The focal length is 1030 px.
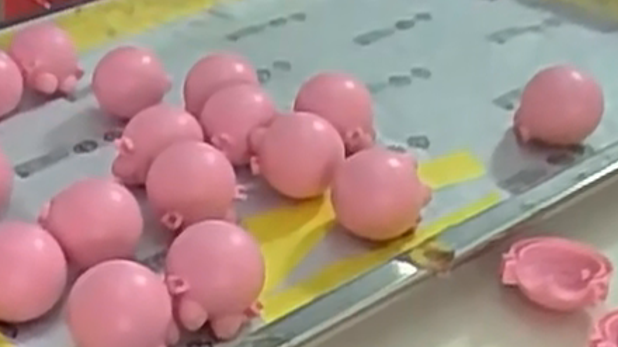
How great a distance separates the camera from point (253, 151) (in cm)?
37.2

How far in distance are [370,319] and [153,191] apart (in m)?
0.094

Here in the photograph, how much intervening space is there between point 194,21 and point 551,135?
18.1 centimetres

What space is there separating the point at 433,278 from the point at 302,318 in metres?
0.043

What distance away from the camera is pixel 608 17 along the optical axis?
0.483m

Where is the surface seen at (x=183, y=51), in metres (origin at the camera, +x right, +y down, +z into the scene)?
(-0.059, -0.057, 0.481)

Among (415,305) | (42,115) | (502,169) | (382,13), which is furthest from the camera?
(382,13)

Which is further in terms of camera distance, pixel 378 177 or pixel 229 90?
pixel 229 90

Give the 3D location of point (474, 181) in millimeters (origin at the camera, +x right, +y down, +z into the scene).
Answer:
(59, 3, 376)

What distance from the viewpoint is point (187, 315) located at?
0.974 feet

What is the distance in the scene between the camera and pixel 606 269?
12.15 inches

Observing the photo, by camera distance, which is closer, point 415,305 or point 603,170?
point 415,305

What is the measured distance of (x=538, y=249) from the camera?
0.317m

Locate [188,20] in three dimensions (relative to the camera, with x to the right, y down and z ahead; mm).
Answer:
(-56, -72, 484)

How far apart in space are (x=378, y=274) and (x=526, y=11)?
255mm

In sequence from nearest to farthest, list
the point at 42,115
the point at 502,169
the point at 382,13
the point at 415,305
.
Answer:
1. the point at 415,305
2. the point at 502,169
3. the point at 42,115
4. the point at 382,13

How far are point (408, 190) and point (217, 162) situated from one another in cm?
6.3

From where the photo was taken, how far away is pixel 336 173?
1.130 ft

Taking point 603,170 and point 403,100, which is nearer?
point 603,170

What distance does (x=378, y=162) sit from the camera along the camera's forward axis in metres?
0.340

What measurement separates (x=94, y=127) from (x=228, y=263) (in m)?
0.134

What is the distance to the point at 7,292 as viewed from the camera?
303 mm

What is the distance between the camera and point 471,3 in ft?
1.693
